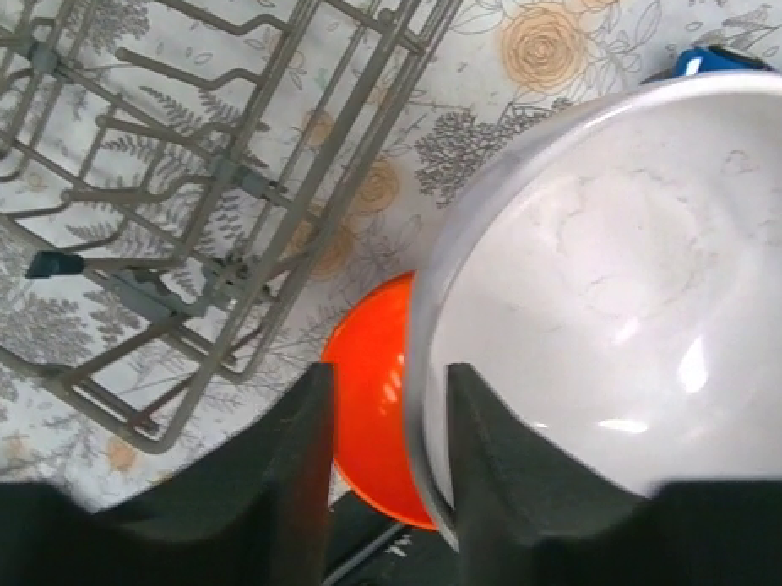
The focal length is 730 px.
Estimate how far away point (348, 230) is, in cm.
37.6
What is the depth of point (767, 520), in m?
0.034
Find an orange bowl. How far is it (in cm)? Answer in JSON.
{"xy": [375, 423], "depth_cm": 32.3}
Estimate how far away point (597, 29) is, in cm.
34.0
